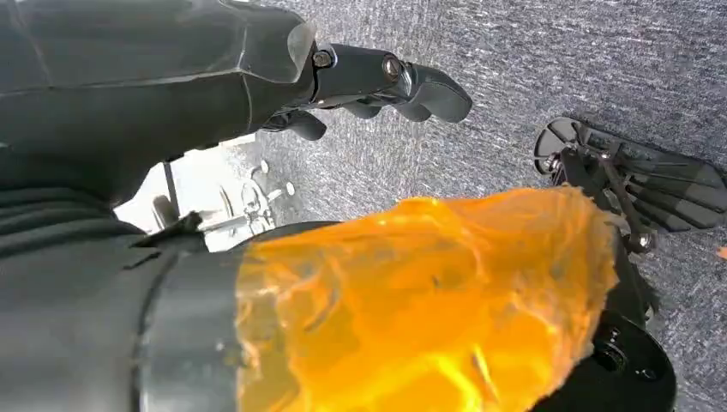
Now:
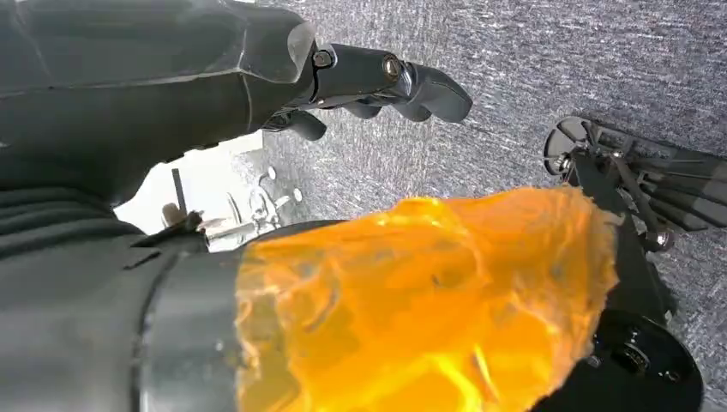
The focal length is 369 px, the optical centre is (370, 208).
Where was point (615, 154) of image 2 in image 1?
[603, 155]
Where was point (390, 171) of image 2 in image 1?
[383, 167]
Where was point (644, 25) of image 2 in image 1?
[634, 29]
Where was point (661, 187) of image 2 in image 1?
[646, 189]
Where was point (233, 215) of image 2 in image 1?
[225, 208]
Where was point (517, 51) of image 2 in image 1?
[510, 50]
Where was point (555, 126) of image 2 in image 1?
[546, 126]
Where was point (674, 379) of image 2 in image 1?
[649, 377]
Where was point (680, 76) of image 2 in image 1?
[667, 81]
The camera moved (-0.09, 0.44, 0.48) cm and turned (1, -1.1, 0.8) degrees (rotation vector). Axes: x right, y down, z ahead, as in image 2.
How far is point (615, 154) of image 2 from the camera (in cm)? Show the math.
In image 1: (603, 155)
Lens distortion: small
Corrected for the turn = (603, 155) rotated by (-1, 1.1, -0.8) degrees = (612, 158)
Parallax in y = 158 - 154 = 4 px, too small to triangulate
Estimated depth ~ 46.1 cm
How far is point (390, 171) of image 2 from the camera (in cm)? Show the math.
In image 1: (383, 167)
Lens distortion: small
Corrected for the turn = (383, 167) rotated by (-1, 1.1, -0.8) degrees = (390, 173)
Parallax in y = 173 - 171 = 2 px, too small to triangulate
Estimated depth ~ 90.2 cm
